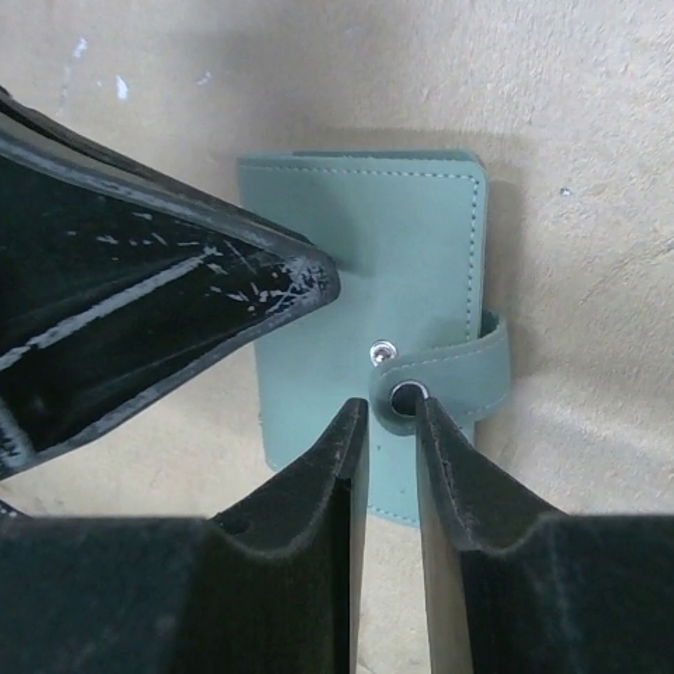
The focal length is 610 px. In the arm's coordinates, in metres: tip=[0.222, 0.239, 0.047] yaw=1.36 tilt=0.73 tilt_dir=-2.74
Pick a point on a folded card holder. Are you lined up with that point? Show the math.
Folded card holder: pixel (395, 239)
Spot straight below the gripper: (394, 406)
Offset right in the picture ≈ -0.009 m
Offset up in the picture ≈ 0.038 m
Picture right, in the arm's axes = (cos(yaw), sin(yaw)) = (cos(1.36), sin(1.36)) = (0.209, 0.978)
Picture up, in the arm's axes = (-sin(yaw), cos(yaw)) = (-0.978, 0.209)
Move = offset right * picture right + offset up * picture up = -0.009 * (0.209, 0.978) + 0.038 * (-0.978, 0.209) = (-0.039, -0.001) m
Goal = tip + move = (0.222, 0.239) + (-0.039, -0.001) = (0.183, 0.238) m
Length of the move = sqrt((-0.039)^2 + (-0.001)^2) = 0.039 m
Lined up (within 0.02 m)? 0.039 >= 0.02, so no
